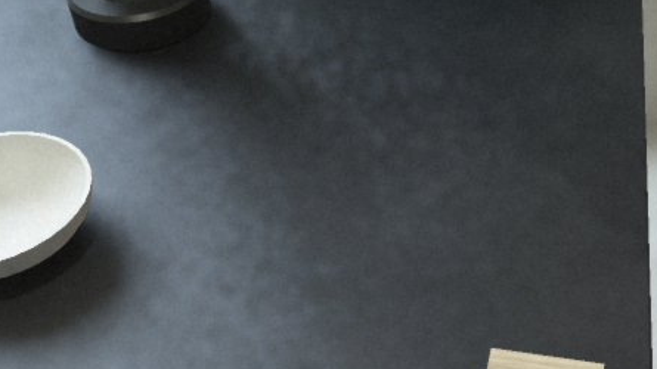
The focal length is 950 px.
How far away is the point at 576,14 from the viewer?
2.738 ft

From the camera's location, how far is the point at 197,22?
85.1cm

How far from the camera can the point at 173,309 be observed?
0.609 m

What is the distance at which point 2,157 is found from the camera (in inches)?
27.73

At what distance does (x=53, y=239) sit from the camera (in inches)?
24.27

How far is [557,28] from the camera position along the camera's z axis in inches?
32.24

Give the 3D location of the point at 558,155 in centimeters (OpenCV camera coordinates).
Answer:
(17.0, -2.1, 69.0)

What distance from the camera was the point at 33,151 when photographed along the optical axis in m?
0.701

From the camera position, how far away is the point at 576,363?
518 mm

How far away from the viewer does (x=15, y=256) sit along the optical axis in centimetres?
60.3
